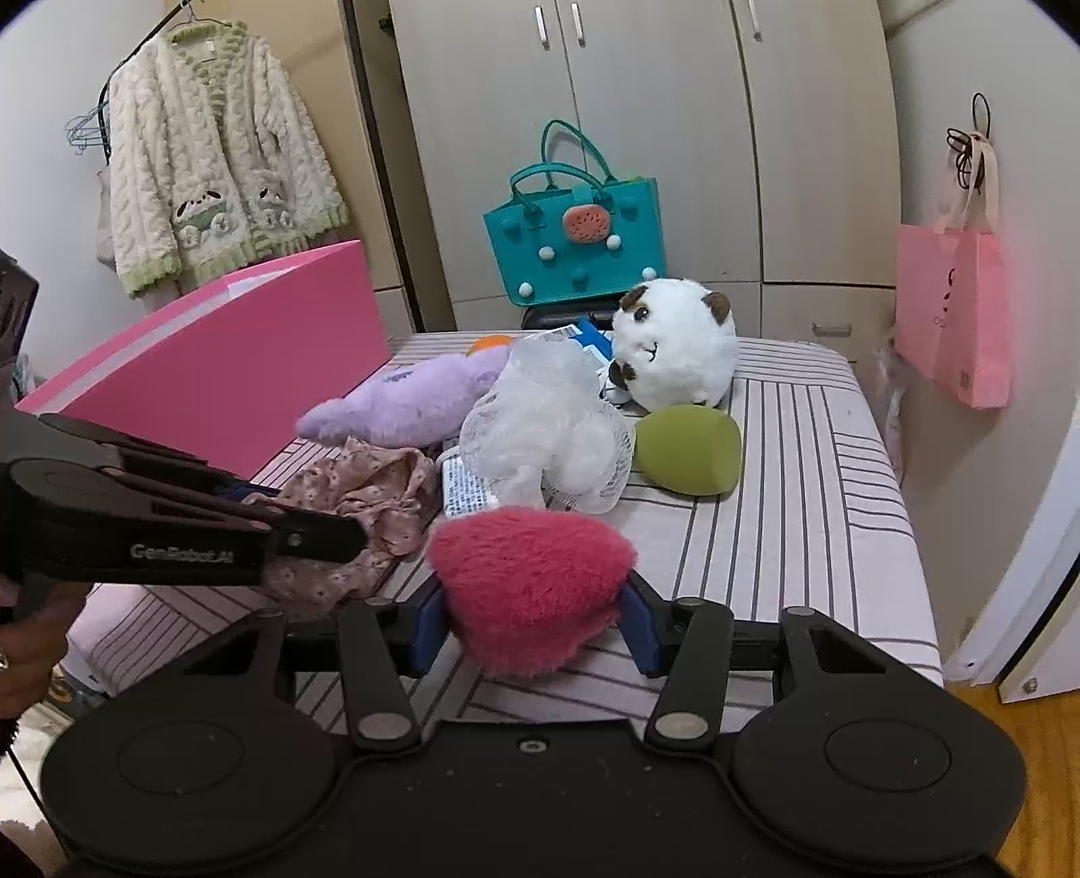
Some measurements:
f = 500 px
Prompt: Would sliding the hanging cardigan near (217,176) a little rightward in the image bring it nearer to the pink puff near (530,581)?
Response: yes

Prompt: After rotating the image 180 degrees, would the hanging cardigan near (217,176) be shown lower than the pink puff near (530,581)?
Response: yes

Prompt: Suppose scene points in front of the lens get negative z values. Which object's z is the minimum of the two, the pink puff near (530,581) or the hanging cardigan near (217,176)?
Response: the hanging cardigan

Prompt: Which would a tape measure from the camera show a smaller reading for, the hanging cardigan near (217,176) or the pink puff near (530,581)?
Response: the pink puff

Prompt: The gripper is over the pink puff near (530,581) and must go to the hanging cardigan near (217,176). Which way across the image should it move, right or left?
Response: left

